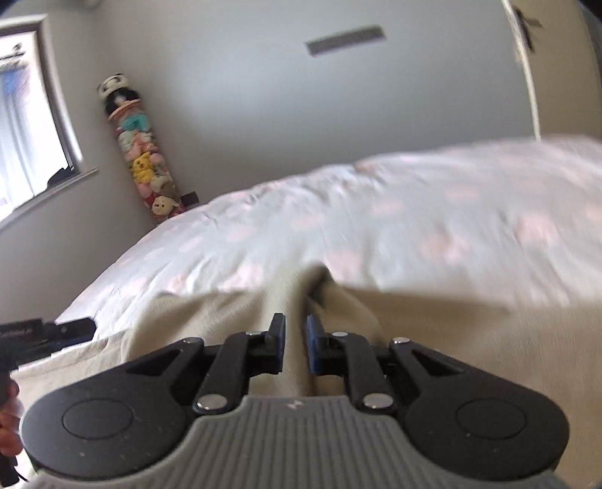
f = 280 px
1. Where along the depth axis is the spot at pixel [87, 357], counting from the camera?
0.34 m
2. How much extra depth does the spot at pixel [217, 114] have over the spot at pixel [491, 66]?
0.58 m
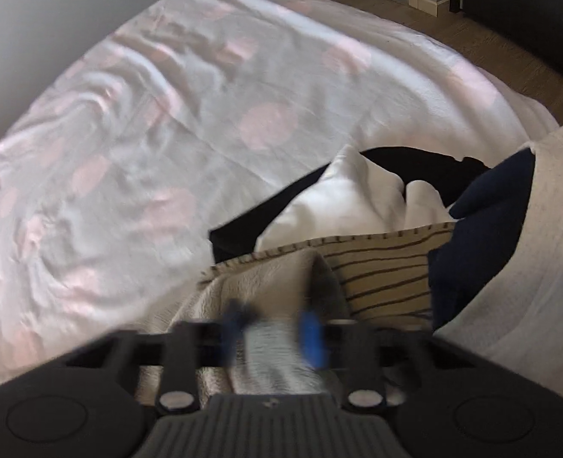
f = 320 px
3. Where along the depth axis is the spot at pixel [134, 36], counting from the camera?
0.60 m
4. How much extra depth does the spot at pixel [338, 41] have over the spot at pixel [432, 222]?
0.19 m
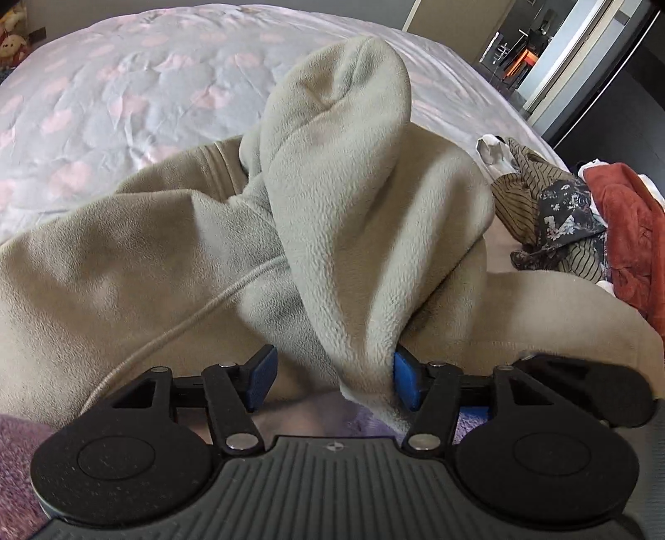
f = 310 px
5. Where along the depth axis is the spot at pixel [163, 188], counting from the camera?
0.24 m
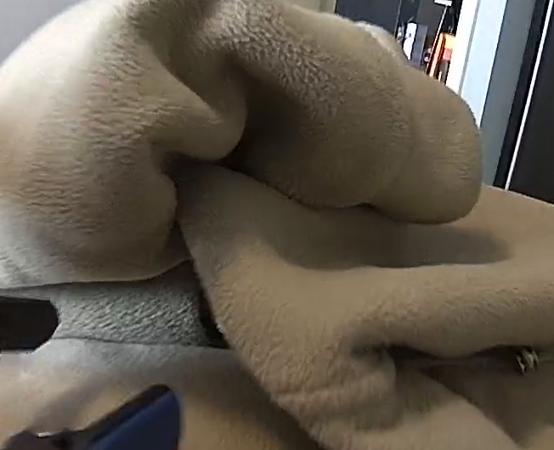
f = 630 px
6. Where along the depth axis is the spot at pixel [380, 427], counting from the camera?
0.14 m
